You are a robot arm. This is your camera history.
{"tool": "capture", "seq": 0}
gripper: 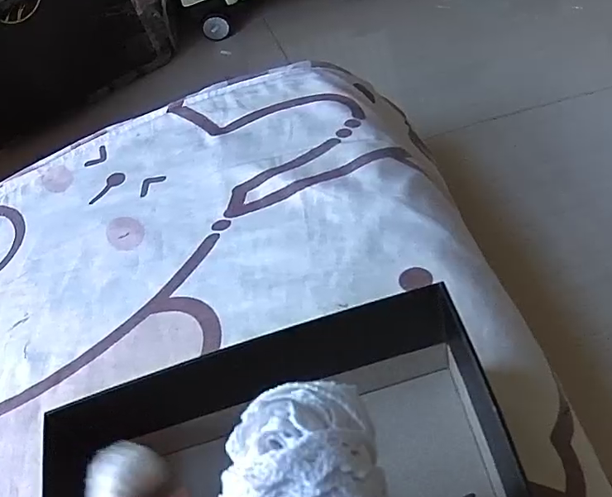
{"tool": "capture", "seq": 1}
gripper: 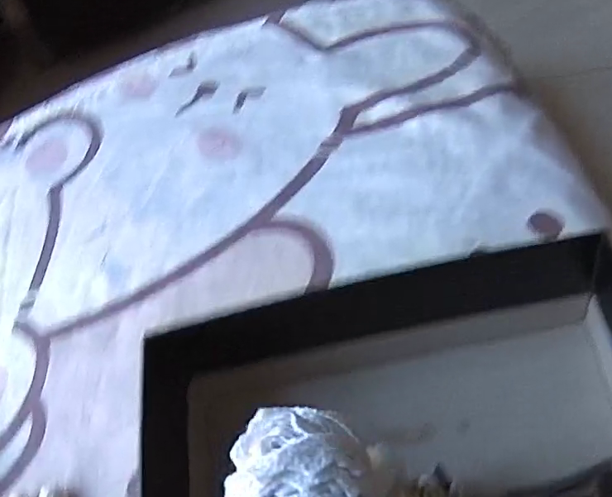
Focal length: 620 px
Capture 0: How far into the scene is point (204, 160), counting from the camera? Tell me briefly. Approximately 49.2 cm.
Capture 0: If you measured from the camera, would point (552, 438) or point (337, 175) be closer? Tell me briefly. Pretty sure it's point (552, 438).
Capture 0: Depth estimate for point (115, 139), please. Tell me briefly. Somewhere near 54.6 cm.
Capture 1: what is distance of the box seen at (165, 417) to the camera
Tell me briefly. Close to 24.2 cm.
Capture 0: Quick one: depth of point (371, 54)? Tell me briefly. 88.9 cm.
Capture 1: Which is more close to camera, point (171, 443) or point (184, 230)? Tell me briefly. The nearer one is point (171, 443).
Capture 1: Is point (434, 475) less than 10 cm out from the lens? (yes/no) no
